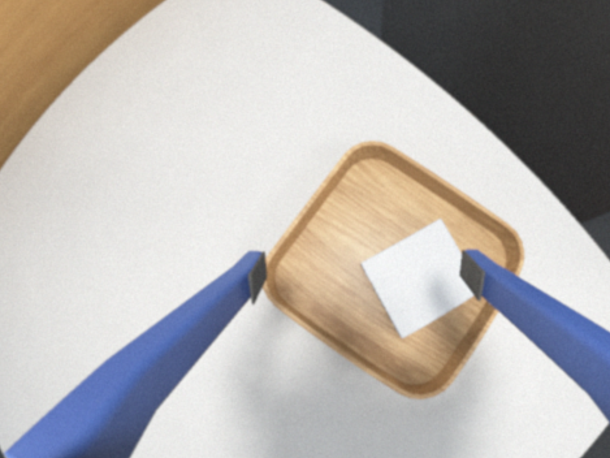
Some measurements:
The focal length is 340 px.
Q1. From where the camera stands, is the box at pixel (418, 279) or the tray at pixel (362, 227) closer?
A1. The box is nearer.

Q2. Let me know whether the spot at (435, 30) is farther from the camera than 290 mm. Yes or no?
A2. yes

Q3. Is the spot at (410, 328) more distant from the camera than 120 mm? Yes or no?
A3. yes

Q4. Depth of the spot at (346, 0) from the viewer? (Unit: millimeters)
A4. 1278 mm.

Q5. Could you tell me how far apart the tray at pixel (362, 227) and the spot at (252, 354) really are? (Unit: millimeters)
A5. About 145 mm, straight-line.

Q6. Depth estimate for the spot at (492, 203), please. (Unit: millimeters)
A6. 272 mm from the camera.

